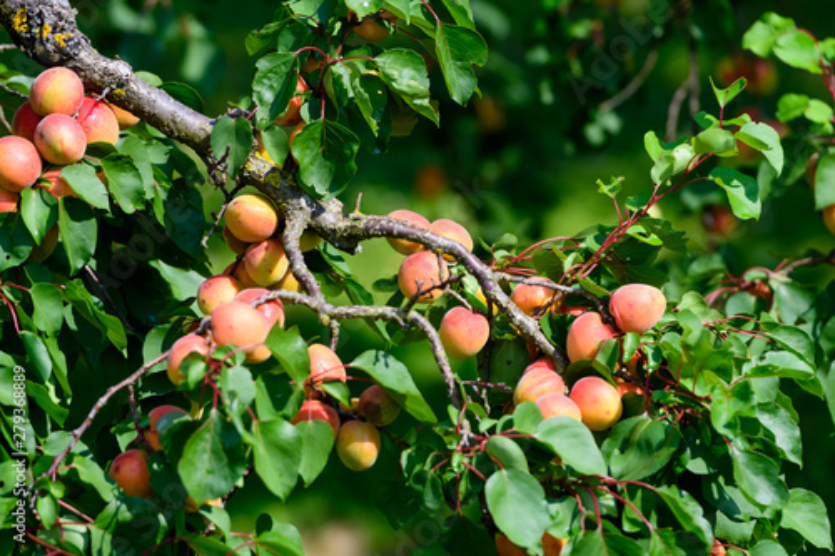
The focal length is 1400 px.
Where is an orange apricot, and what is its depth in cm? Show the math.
Position in the image: (597, 403)
Endpoints: (581, 378), (612, 424)
Apparent size = √((612 - 581)² + (424 - 378)²) = 55 px
Physical size ≈ 4.7 cm
Distance = focal length · physical size / apparent size = 1400 · 4.7 / 55 = 119.6 cm
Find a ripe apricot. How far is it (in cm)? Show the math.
Position in the image: (239, 326)
Endpoints: (212, 311), (263, 339)
Apparent size = √((263 - 212)² + (339 - 311)²) = 58 px
Physical size ≈ 4.6 cm
Distance = focal length · physical size / apparent size = 1400 · 4.6 / 58 = 111.0 cm
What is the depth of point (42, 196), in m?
1.270
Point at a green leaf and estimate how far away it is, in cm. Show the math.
Position in the image: (212, 458)
Endpoints: (201, 500), (222, 418)
Apparent size = √((222 - 201)² + (500 - 418)²) = 85 px
Physical size ≈ 6.4 cm
Distance = focal length · physical size / apparent size = 1400 · 6.4 / 85 = 105.4 cm
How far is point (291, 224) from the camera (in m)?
1.302
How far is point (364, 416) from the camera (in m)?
1.207
